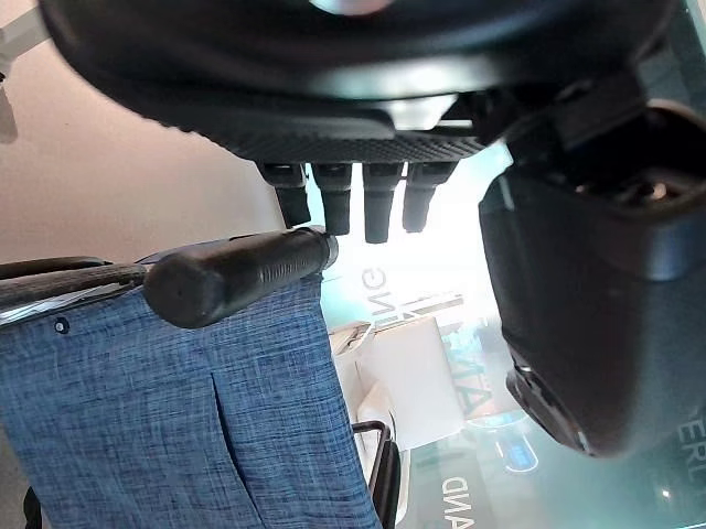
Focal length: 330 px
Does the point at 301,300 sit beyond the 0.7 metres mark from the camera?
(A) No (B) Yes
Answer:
A
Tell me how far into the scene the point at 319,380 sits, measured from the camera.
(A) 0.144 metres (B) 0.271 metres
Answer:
B
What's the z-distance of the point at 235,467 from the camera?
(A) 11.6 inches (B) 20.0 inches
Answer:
A
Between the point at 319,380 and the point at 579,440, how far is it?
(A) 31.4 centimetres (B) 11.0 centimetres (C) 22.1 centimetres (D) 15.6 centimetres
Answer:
C
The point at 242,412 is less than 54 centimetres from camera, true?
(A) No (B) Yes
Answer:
B
